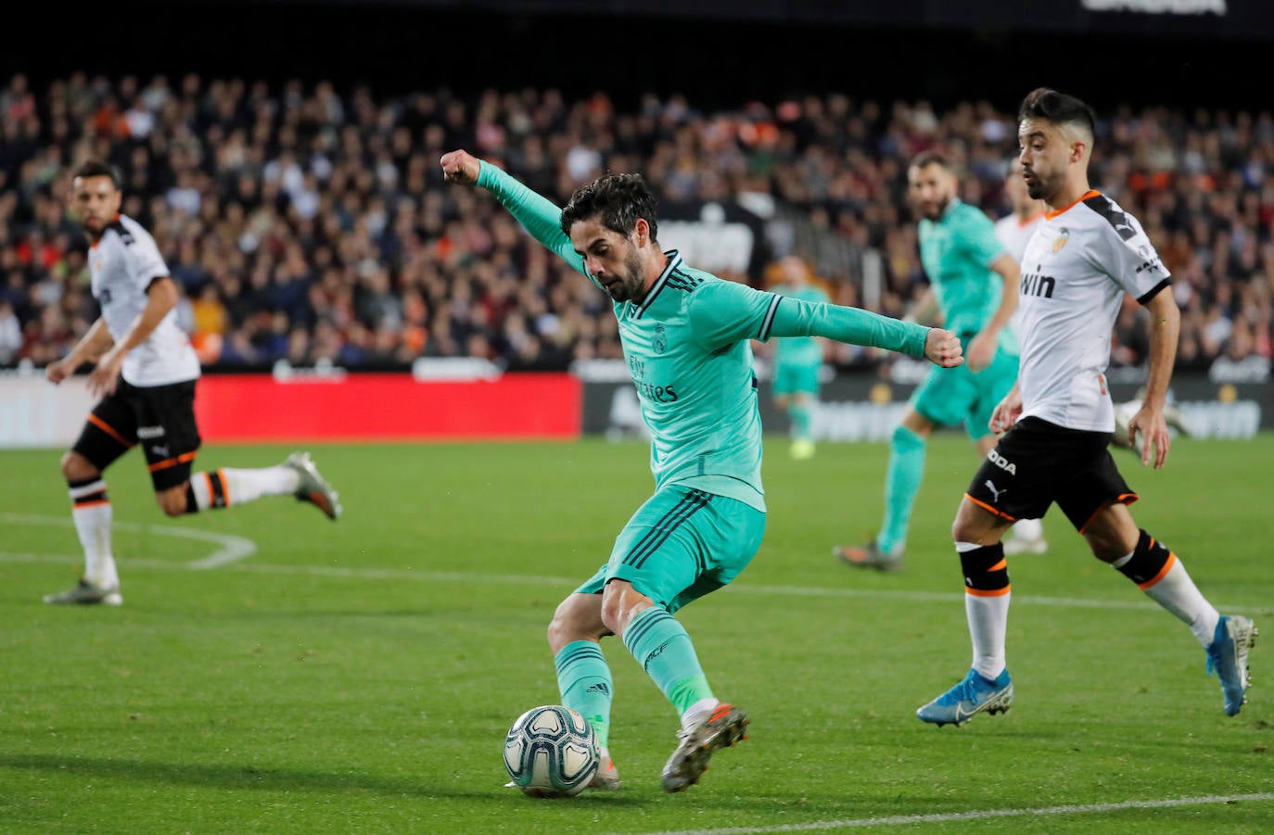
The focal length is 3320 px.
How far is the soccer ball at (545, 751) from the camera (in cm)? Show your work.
Endpoints: (503, 751), (599, 751)
Actual span ≈ 27.5 cm
Span in pixels = 599 - 503 = 96 px
Distance from the camera = focal length × actual span / span in pixels = 3320 × 27.5 / 96 = 951.0 cm
